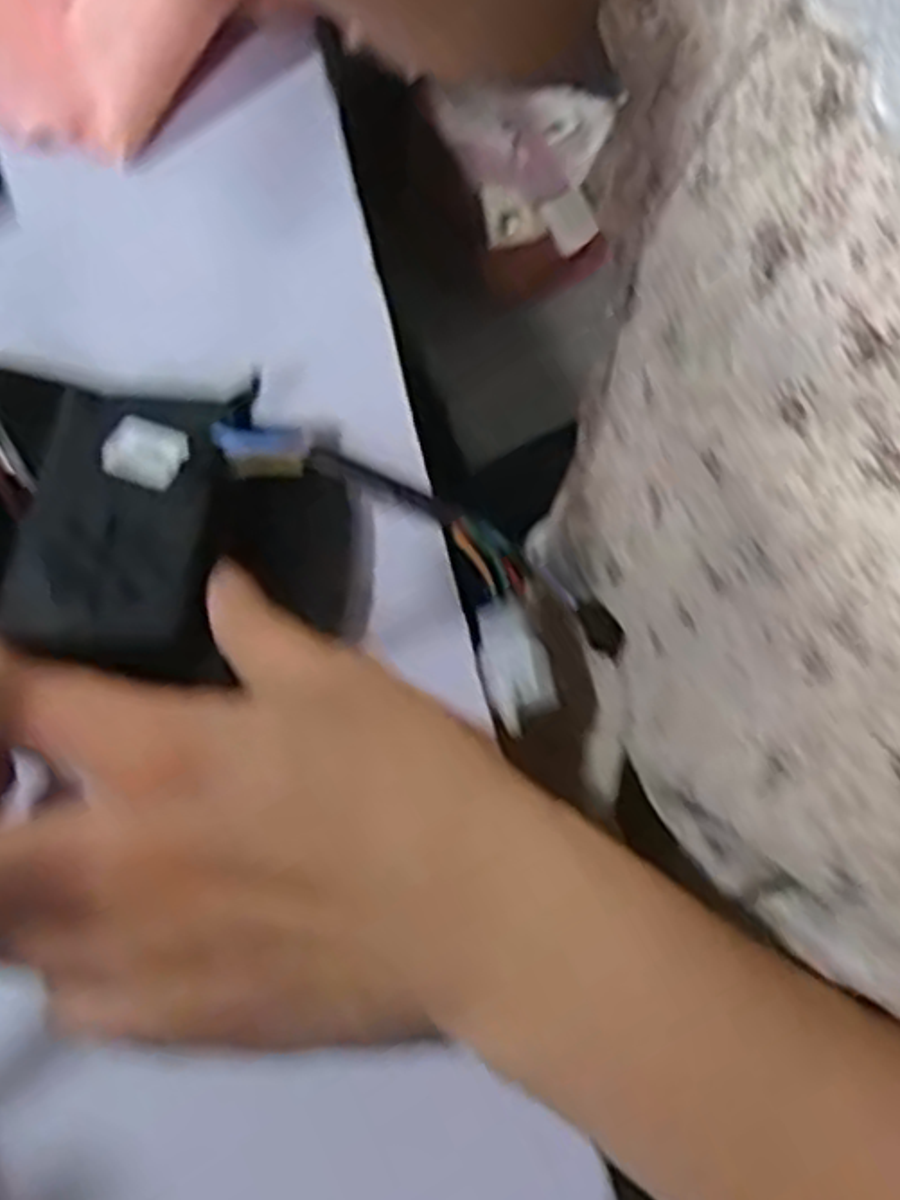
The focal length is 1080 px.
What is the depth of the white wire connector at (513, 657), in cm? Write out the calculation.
Edges: (483, 605), (521, 733)
Real span: about 3.8 cm
Apparent span = sqrt((521 - 483)^2 + (733 - 605)^2) = 134 px
Distance from the camera = focal length * real span / apparent span = 1080 * 3.8 / 134 = 30.6 cm
